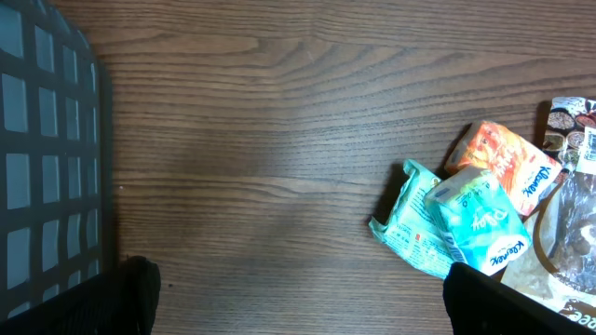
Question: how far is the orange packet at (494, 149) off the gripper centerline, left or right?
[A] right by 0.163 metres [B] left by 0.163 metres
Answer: A

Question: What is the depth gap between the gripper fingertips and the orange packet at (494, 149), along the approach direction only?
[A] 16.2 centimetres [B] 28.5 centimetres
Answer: A

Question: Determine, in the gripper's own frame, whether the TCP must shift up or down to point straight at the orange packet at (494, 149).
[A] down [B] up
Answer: A

